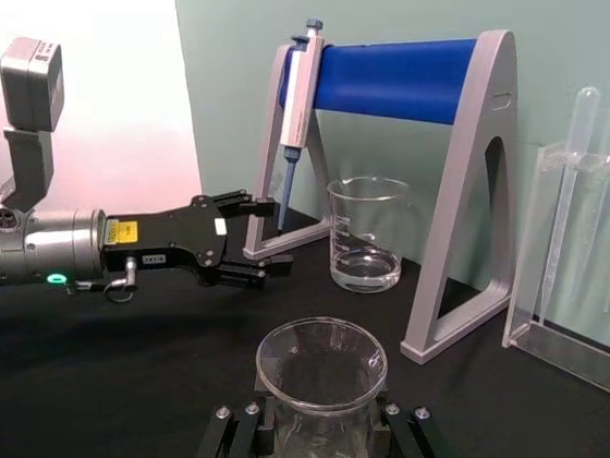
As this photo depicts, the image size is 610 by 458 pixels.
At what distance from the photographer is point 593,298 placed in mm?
394

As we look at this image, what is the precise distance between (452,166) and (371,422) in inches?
9.97

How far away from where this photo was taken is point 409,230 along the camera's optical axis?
22.50 inches

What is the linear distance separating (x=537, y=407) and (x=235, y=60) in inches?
28.82

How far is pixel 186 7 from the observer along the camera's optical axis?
910 mm

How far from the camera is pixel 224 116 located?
2.966 ft

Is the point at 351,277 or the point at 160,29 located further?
the point at 160,29

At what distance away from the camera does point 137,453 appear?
30.0cm

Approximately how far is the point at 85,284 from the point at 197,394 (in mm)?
137

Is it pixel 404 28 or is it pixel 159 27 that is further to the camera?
pixel 159 27

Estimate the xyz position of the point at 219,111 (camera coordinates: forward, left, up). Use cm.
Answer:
(91.8, 18.3, 25.0)

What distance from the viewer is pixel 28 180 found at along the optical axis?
27.6cm

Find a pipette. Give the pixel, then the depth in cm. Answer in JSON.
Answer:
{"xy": [297, 98], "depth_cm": 47.6}

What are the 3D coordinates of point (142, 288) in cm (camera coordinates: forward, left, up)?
(51.9, 19.9, -7.3)

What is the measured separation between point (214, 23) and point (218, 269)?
0.671 meters

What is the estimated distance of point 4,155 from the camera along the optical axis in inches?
33.74

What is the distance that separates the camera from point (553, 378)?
1.178ft

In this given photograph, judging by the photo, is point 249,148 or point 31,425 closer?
point 31,425
